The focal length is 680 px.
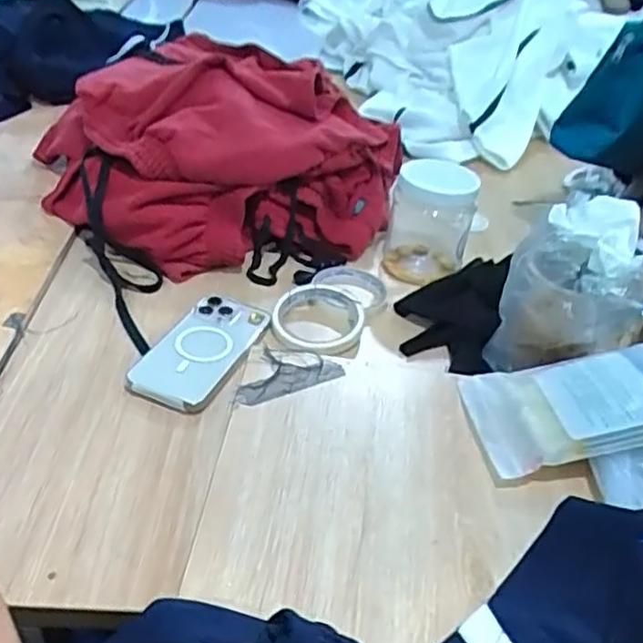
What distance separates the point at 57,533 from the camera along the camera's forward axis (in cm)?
48.7

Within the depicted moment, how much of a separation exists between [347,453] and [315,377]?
0.09 meters

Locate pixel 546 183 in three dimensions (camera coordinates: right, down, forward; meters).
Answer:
(0.358, -0.220, 1.081)

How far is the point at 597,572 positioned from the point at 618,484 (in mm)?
117

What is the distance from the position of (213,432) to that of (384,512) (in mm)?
166

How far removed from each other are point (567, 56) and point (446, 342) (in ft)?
2.71

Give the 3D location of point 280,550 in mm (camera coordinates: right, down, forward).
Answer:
(-28, 152, 451)

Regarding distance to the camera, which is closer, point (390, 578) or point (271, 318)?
point (390, 578)

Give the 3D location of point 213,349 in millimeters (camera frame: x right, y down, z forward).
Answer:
(-104, 27, 655)

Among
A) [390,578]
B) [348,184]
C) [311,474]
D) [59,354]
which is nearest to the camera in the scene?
[390,578]

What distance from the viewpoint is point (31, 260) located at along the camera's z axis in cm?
73.2

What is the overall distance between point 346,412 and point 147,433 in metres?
0.17

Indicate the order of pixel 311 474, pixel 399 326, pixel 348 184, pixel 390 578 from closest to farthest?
pixel 390 578, pixel 311 474, pixel 399 326, pixel 348 184

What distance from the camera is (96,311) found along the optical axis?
0.70 metres

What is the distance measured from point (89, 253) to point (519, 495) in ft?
1.69

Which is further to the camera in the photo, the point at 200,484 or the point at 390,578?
the point at 200,484

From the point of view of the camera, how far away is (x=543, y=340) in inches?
23.62

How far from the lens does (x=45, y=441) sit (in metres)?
0.55

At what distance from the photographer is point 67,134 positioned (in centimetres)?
82.6

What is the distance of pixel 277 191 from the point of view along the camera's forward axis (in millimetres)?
771

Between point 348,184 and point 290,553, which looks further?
point 348,184

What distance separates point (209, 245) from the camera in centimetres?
76.8

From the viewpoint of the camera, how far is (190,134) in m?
0.76
